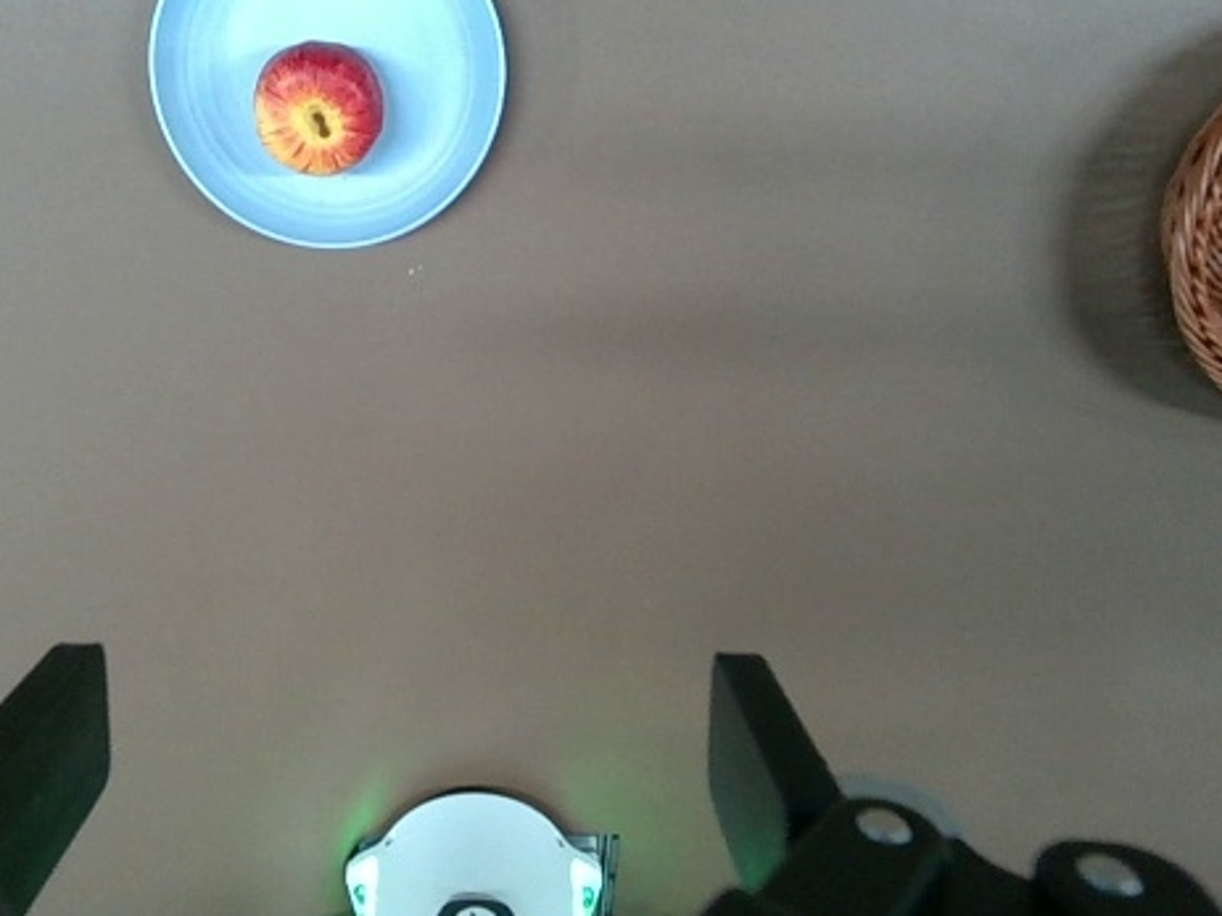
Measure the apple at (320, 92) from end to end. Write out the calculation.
Physical size: about 6.9 cm
Edges: (320, 43), (320, 175)
Size in the image = 175 - 43 = 132 px
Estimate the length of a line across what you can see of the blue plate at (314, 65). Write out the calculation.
Physical size: about 20.0 cm
Edges: (151, 65), (505, 65)
Size in the image = 505 - 151 = 354 px
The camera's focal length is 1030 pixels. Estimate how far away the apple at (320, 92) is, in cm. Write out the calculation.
Depth = focal length * physical size / size in the image = 1030 * 6.9 / 132 = 53.8 cm
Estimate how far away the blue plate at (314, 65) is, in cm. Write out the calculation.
Depth = focal length * physical size / size in the image = 1030 * 20.0 / 354 = 58.2 cm
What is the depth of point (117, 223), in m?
0.624
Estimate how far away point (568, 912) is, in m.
0.725
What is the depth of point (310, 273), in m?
0.632
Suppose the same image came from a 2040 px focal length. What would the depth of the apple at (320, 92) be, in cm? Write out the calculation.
Depth = focal length * physical size / size in the image = 2040 * 6.9 / 132 = 106.6 cm
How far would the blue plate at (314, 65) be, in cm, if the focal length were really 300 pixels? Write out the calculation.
Depth = focal length * physical size / size in the image = 300 * 20.0 / 354 = 16.9 cm
